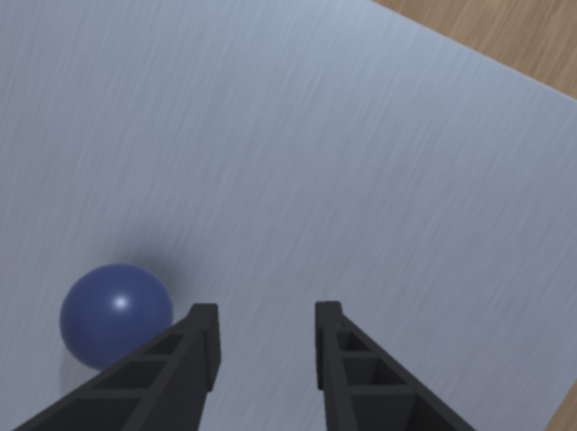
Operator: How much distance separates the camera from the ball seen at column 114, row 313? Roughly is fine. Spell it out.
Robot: twenty-six centimetres
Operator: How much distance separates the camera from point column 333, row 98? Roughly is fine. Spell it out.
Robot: thirty centimetres
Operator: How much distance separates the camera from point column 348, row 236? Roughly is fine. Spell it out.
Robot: thirty-one centimetres
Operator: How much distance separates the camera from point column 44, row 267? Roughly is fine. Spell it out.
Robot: thirty-two centimetres
